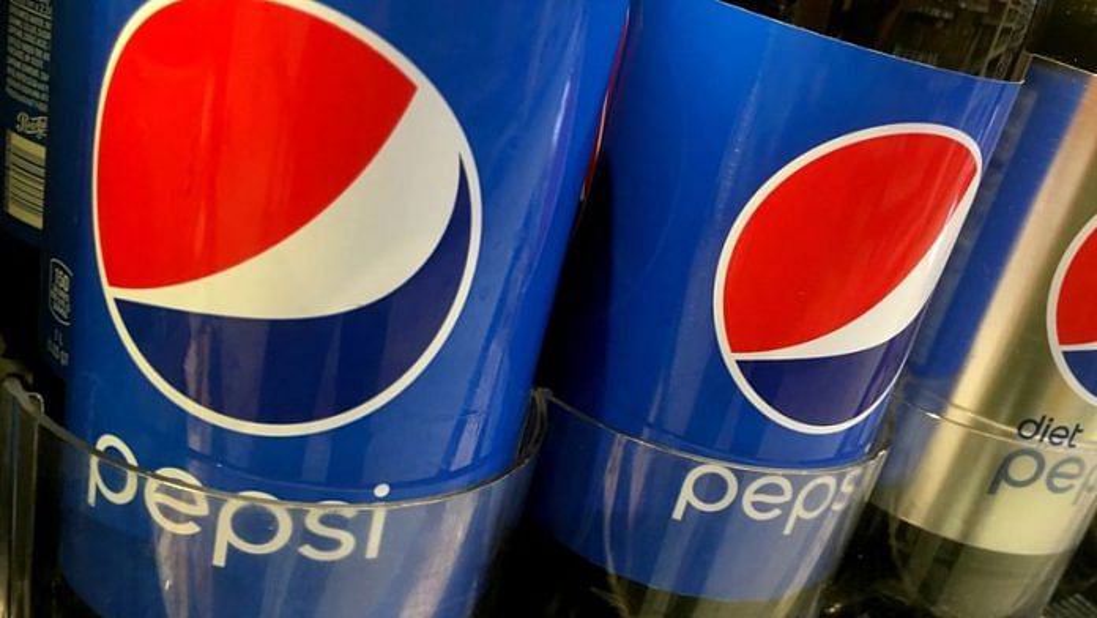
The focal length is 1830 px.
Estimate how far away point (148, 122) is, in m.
0.391
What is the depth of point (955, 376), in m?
0.564
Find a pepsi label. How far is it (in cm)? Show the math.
Location: (694, 514)
Opposite edges: (536, 486), (845, 539)
Size in pixels = sqrt((845 - 536)^2 + (539 - 486)^2) = 314 px
Physical size ≈ 8.5 cm
Distance from the camera = focal length * physical size / size in pixels = 1830 * 8.5 / 314 = 49.5 cm
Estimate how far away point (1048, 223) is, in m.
0.537
